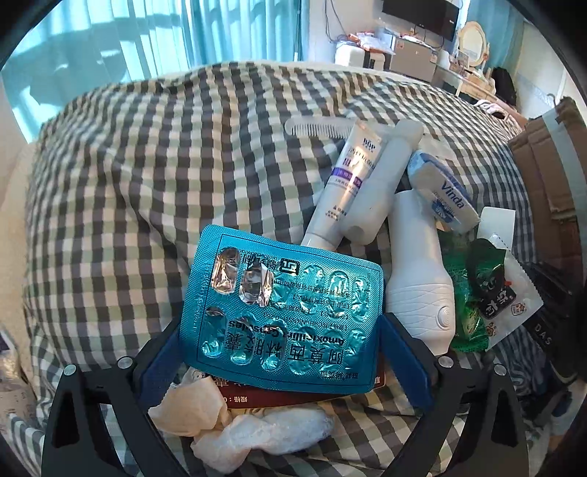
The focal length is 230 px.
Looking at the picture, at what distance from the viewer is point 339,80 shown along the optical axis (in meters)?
0.192

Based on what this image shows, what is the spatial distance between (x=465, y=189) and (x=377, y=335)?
0.159 metres

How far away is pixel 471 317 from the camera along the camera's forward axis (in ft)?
0.302

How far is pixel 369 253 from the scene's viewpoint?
0.139 metres

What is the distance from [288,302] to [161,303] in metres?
0.092

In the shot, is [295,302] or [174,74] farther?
[174,74]

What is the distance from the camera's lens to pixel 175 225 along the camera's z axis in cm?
14.2

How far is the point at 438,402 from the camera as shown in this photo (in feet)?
0.144

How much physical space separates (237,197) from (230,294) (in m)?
0.088

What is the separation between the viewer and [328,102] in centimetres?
17.8

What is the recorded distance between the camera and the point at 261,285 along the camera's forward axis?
3.77 inches

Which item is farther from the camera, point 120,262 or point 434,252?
point 120,262

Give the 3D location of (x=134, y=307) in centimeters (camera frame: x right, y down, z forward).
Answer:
(-9.9, 3.7, 12.3)

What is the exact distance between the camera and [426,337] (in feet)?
0.278

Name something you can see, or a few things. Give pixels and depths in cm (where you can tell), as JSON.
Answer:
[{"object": "cream tube", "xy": [343, 187], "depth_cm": 13.1}, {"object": "comb", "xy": [315, 128], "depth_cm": 15.9}, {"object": "white bottle", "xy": [381, 183], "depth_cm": 12.8}, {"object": "dark red carton", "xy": [304, 394]}, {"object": "teal blister sheet", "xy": [282, 312], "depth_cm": 9.4}]

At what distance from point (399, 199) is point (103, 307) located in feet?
0.664

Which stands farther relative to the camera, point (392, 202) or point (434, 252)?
point (392, 202)

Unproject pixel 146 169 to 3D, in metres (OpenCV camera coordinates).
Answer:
(-0.104, -0.062, 0.140)
